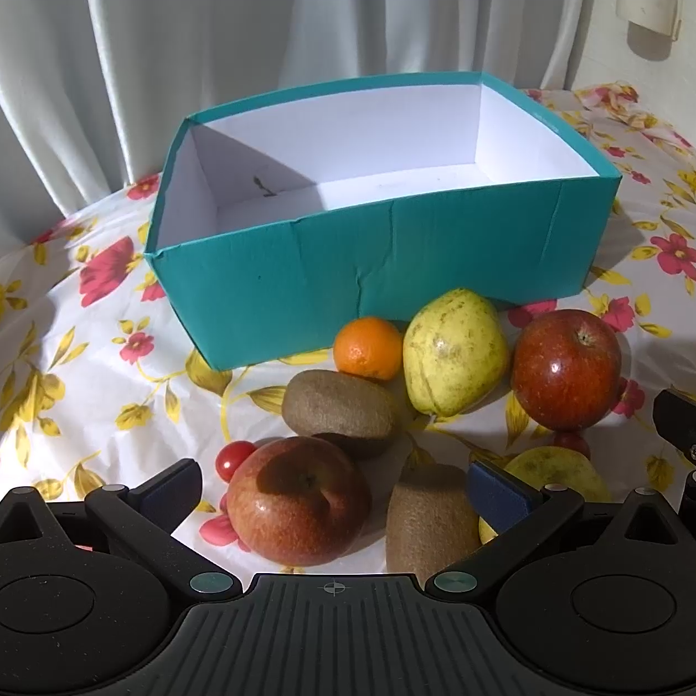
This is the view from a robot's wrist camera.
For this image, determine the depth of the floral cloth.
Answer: About 12 inches.
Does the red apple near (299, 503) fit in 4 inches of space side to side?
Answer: yes
